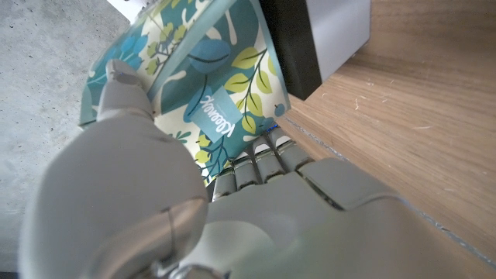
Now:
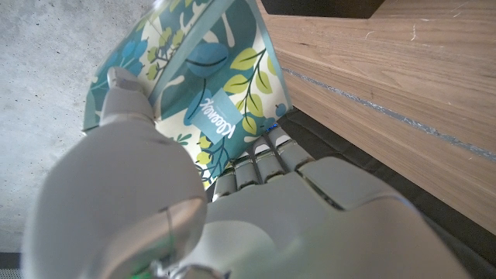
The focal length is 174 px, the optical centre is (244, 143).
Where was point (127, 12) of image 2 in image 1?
[113, 26]
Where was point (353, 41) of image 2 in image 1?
[313, 96]
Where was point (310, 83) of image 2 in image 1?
[283, 119]
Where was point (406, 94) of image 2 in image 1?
[357, 150]
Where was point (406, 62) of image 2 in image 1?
[354, 125]
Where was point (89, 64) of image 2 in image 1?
[64, 72]
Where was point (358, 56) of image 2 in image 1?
[318, 109]
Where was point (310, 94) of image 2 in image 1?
[284, 128]
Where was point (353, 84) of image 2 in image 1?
[316, 129]
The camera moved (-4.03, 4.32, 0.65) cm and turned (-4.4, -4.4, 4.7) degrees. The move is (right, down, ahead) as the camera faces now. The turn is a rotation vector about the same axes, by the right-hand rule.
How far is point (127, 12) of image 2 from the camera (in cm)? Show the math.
In image 1: (113, 26)
Lens distortion: small, but non-square pixels can throw off triangulation
Depth by eye ≈ 70.7 cm
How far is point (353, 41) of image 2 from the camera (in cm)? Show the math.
In image 1: (313, 96)
Lens distortion: small, but non-square pixels can throw off triangulation
Depth by eye ≈ 28.1 cm
